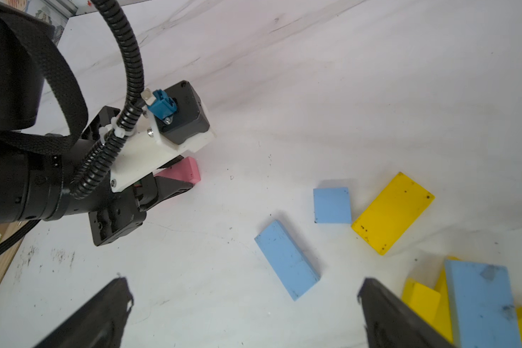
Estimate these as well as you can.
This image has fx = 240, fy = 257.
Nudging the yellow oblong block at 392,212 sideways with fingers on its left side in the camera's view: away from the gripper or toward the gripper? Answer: away from the gripper
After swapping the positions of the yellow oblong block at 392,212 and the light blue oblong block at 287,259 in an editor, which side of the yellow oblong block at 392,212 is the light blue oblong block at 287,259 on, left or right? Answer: right
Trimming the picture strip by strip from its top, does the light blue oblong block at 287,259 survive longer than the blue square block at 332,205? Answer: yes
